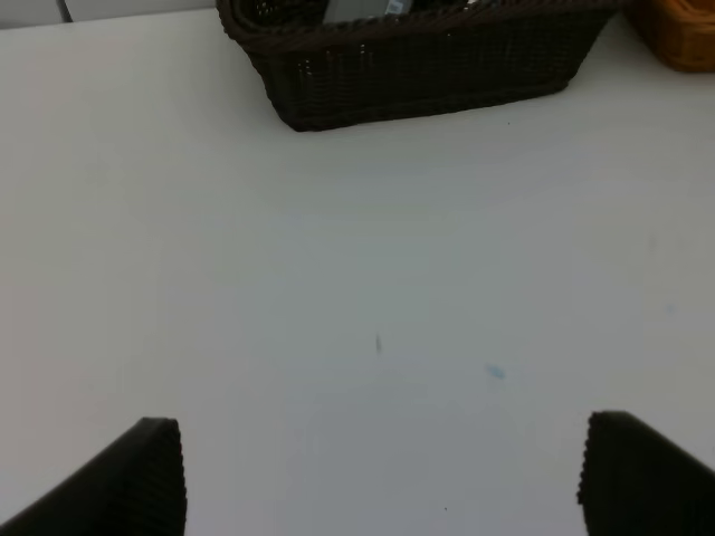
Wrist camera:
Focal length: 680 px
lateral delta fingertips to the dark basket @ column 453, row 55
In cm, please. Right 6.6 cm.
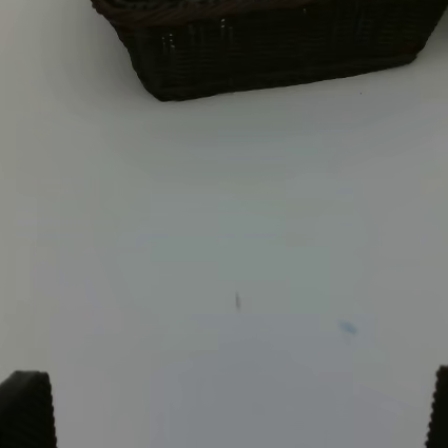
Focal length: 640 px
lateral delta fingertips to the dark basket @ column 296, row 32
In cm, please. Right 5.7 cm.
